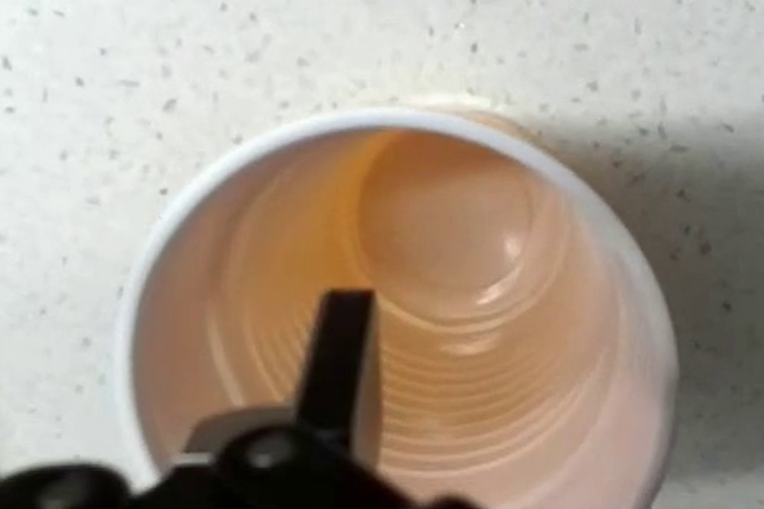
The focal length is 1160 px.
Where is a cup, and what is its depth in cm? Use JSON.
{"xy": [402, 201], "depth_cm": 28.5}
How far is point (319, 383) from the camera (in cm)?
13.4
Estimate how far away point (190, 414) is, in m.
0.21
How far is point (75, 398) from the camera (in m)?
0.33
